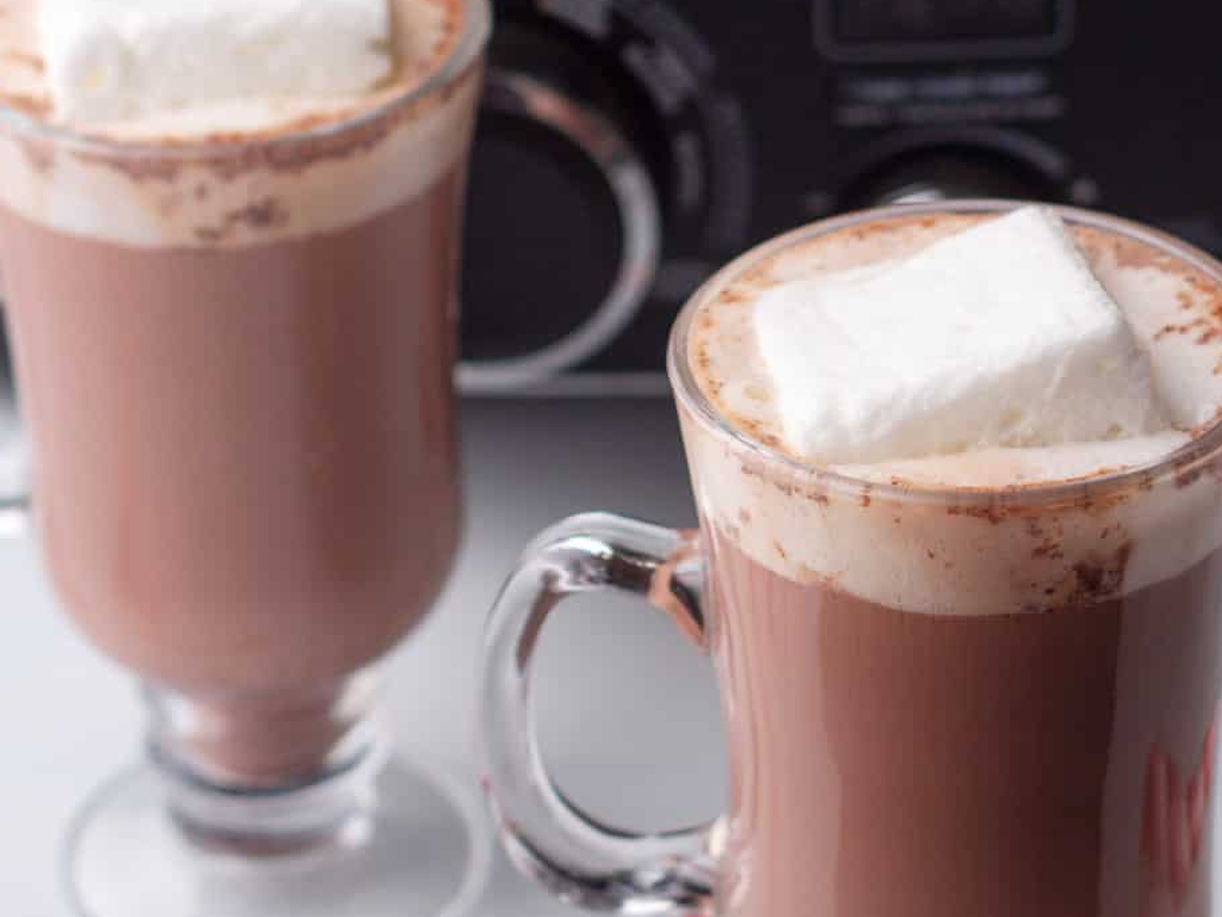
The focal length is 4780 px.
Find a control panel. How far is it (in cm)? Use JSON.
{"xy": [853, 36], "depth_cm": 73.3}
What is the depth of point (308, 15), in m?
0.658
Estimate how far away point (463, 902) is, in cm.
71.0
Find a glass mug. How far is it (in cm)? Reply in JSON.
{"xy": [939, 851], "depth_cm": 59.7}
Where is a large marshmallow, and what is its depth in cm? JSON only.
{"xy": [956, 351], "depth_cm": 58.3}
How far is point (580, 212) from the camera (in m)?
0.741
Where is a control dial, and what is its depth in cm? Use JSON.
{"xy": [555, 211], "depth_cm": 74.3}
